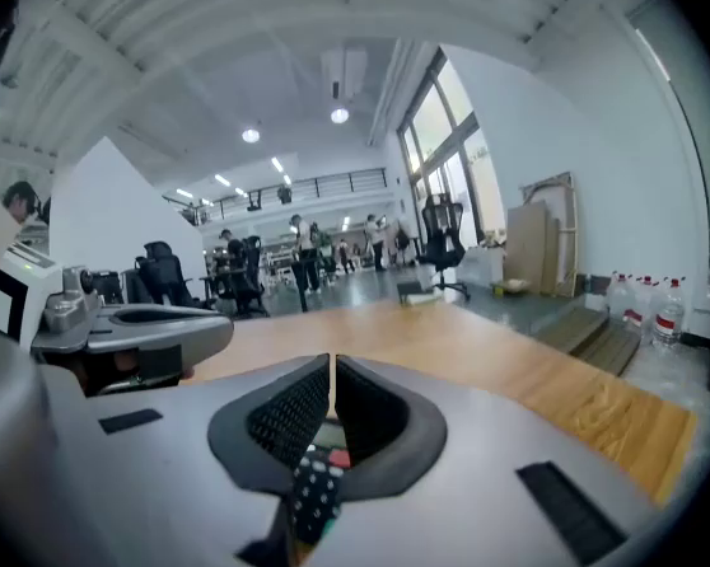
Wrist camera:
Operator: From where the camera stands, is the point at (431, 172) or the point at (304, 165) closer?
(1) the point at (304, 165) (2) the point at (431, 172)
Robot: 2
Operator: distance from camera to the point at (407, 109)?
(1) 13 feet (2) 8 feet (3) 5 feet
Robot: 1
Operator: Which object has the greater depth, the point at (348, 188) or the point at (435, 148)?
(1) the point at (348, 188) (2) the point at (435, 148)
Robot: 1
Operator: Let me know the depth of the point at (225, 162).
(1) 101 feet (2) 54 feet (3) 15 feet (4) 29 feet
Robot: 3
Operator: Is it more than 5 feet from the camera to the point at (458, 103)?
(1) No (2) Yes
Robot: 2
Operator: What distance separates the point at (431, 172) from the point at (348, 188)?
(1) 20 feet (2) 9 feet (3) 4 feet (4) 42 feet
Robot: 2
